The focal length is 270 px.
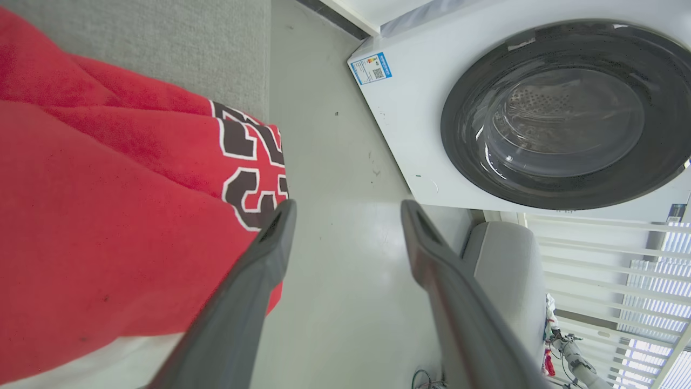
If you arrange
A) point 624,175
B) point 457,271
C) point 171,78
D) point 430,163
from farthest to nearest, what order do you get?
point 430,163 > point 624,175 > point 171,78 > point 457,271

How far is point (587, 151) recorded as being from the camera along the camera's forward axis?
0.64 m

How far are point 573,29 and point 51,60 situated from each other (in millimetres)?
689

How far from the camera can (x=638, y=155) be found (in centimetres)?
56.7

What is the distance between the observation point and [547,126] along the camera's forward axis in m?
0.64

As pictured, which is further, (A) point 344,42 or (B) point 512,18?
(A) point 344,42

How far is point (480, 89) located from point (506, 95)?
6.6cm

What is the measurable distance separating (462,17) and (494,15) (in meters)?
0.06

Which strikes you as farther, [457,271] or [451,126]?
[451,126]

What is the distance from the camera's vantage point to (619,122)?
55.4cm

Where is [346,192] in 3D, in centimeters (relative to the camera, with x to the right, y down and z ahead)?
(0.7, 0.3, 75.4)

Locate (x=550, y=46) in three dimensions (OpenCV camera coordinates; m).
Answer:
(0.396, -0.279, 0.492)

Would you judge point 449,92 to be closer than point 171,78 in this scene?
No

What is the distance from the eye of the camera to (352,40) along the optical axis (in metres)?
0.82

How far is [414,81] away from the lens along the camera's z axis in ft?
2.36

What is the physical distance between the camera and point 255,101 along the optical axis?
21.2 centimetres

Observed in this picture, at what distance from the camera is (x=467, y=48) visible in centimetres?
58.8

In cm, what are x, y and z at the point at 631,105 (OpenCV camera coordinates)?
(59.1, -17.7, 51.3)

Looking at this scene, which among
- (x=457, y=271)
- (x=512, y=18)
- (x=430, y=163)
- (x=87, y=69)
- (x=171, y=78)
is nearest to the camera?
(x=457, y=271)

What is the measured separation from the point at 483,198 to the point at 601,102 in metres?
0.44

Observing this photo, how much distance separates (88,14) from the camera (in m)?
0.12

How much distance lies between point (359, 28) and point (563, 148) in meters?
0.66

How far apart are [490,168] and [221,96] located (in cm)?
81.2
